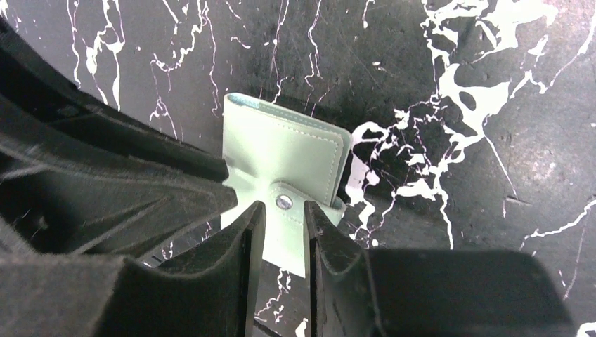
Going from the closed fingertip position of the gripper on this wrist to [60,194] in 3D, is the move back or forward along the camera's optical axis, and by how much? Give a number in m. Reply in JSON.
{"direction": "back", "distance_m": 0.034}

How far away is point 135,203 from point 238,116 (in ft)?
0.231

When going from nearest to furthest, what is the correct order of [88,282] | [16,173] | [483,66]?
[88,282] < [16,173] < [483,66]

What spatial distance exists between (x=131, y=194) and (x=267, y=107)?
8.3 cm

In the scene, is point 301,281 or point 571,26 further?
point 301,281

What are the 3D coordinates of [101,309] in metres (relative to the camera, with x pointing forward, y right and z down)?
(0.032, -0.021, 0.015)

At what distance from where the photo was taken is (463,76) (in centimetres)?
12.8

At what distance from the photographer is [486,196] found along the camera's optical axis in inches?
5.68

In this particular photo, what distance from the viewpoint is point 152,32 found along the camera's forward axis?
0.193 m

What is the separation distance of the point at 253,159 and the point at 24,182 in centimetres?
10.1

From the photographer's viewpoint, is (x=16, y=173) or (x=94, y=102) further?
(x=94, y=102)

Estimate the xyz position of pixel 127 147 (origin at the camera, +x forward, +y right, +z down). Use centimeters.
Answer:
(13.9, -7.8, -1.1)

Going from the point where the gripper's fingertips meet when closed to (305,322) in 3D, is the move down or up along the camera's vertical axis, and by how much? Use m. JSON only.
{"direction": "down", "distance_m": 0.106}

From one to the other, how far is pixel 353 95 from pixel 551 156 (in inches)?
3.49

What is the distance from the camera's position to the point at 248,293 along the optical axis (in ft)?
0.332

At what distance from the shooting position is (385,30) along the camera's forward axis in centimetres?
13.4

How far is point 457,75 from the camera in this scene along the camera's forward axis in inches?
5.07

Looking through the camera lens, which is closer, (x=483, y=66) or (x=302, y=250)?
(x=483, y=66)

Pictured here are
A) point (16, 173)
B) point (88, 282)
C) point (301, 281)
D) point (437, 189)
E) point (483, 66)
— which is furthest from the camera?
point (301, 281)

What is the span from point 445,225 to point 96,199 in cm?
16.5

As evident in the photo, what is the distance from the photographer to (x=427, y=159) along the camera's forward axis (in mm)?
149

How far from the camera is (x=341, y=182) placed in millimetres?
177

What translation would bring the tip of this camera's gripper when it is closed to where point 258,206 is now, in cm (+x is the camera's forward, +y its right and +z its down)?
(-1.1, -1.0, -0.2)

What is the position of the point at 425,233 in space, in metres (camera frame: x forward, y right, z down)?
(0.166, 0.070, 0.034)

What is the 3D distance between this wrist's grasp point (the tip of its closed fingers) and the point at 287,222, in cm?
3.5

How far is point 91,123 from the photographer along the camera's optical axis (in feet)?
0.418

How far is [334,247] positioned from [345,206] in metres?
0.097
